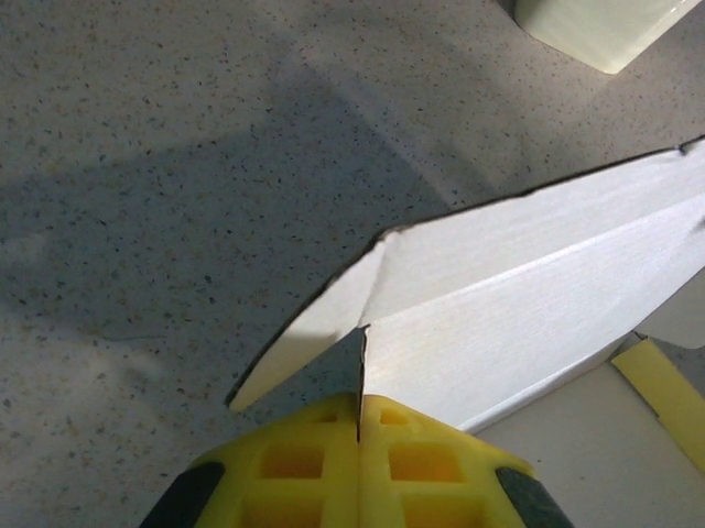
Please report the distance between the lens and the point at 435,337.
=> around 4 inches
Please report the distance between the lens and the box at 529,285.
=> around 4 inches
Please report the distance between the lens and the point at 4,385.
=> around 7 inches
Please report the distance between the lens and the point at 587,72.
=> around 15 inches
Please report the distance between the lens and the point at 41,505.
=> around 7 inches
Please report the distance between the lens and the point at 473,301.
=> around 4 inches
